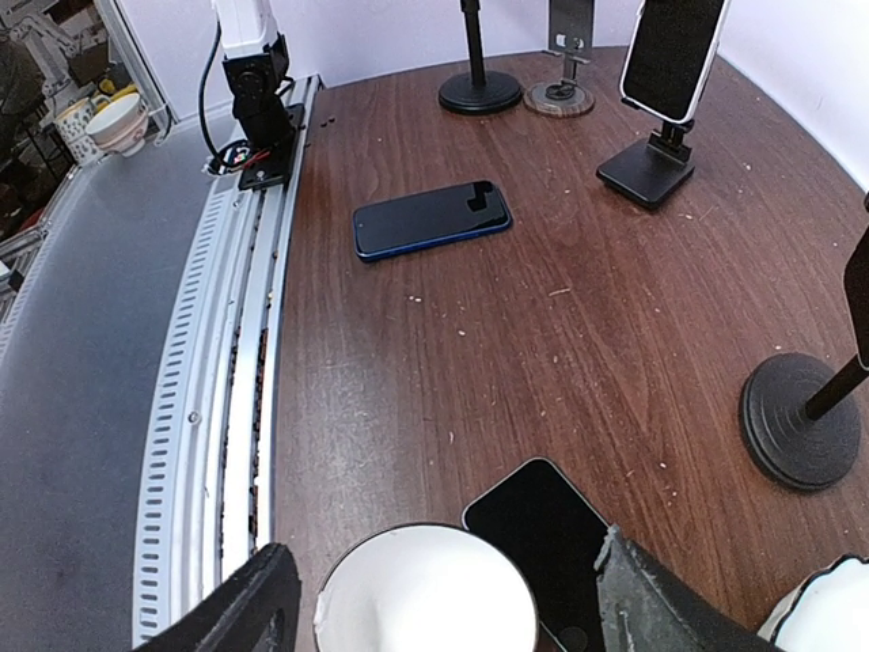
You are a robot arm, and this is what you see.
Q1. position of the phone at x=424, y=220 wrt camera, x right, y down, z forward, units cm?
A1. (-1.6, -9.7, 43.4)

